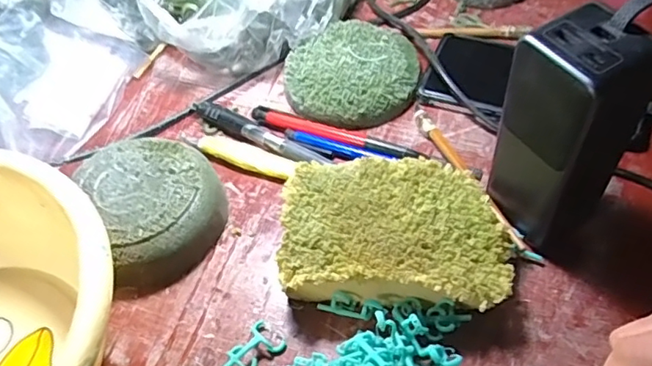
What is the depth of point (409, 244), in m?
0.313
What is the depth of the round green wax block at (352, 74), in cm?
42.7
